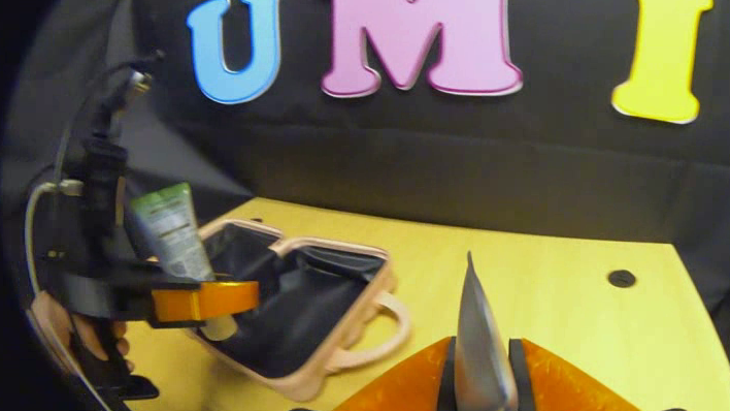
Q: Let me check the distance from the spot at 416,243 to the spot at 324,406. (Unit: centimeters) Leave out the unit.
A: 41.8
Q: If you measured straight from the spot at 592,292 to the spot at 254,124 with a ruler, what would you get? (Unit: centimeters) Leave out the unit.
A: 81.2
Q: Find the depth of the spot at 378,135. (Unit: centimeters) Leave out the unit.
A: 62.5
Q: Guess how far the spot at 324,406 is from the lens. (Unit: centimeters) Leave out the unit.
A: 33.8
